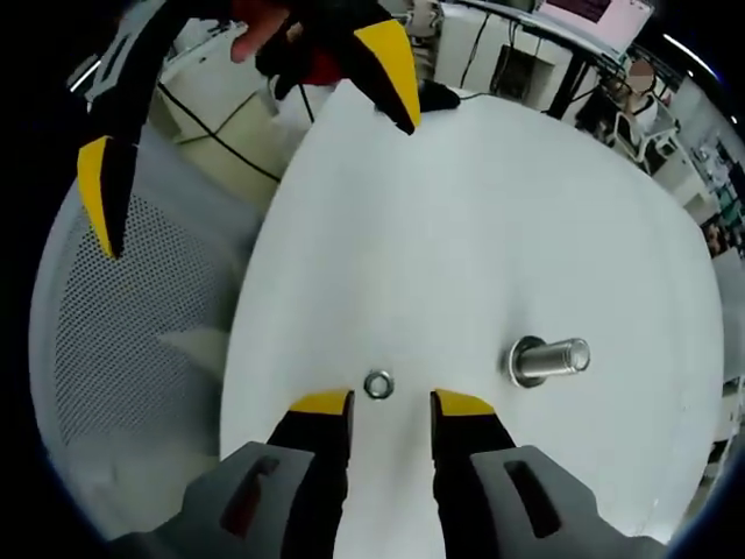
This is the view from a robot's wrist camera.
How wide do my fingers need to spread to hold the washer? [cm] No need to be exact. Tell me briefly.
roughly 2cm
Figure out whether the washer or the bolt is nearer the camera. Tell me briefly.
The bolt is closer to the camera.
In this picture, how far from the camera is the table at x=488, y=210? [cm] No need to be exact. Tell me briefly.
Roughly 19cm from the viewpoint.
